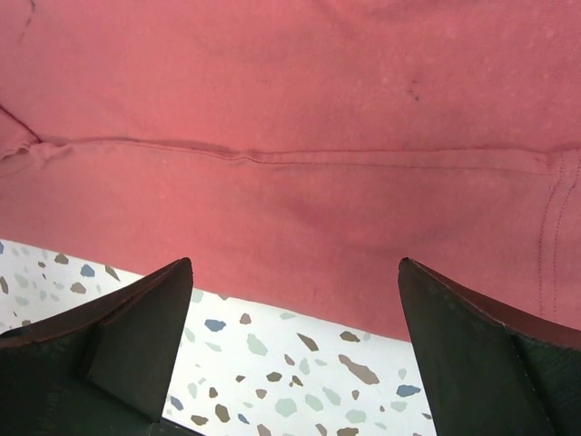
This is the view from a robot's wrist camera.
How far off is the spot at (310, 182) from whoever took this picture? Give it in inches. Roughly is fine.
roughly 9 in
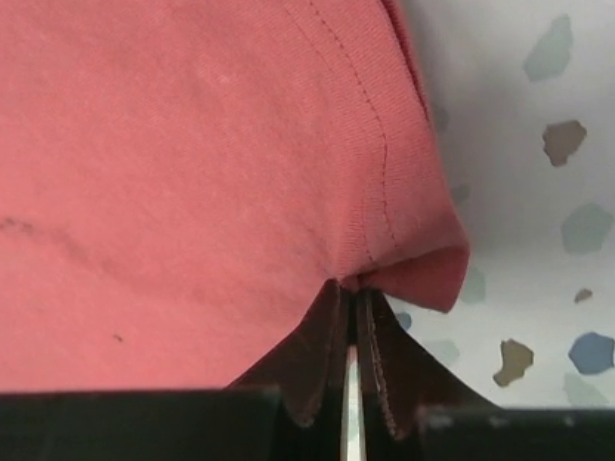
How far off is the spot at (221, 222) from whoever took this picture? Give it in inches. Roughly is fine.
roughly 6 in
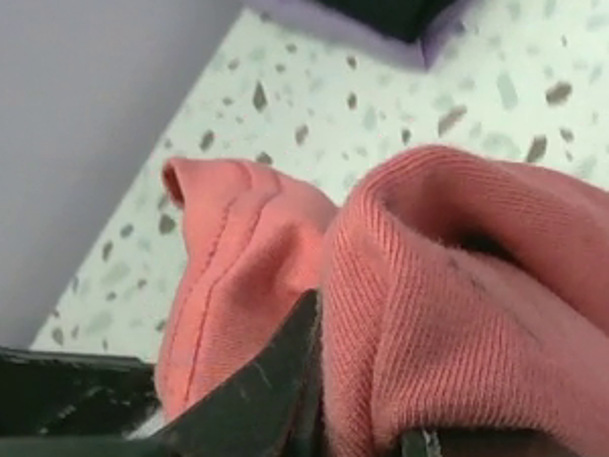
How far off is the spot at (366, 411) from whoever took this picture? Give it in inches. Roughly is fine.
roughly 3 in
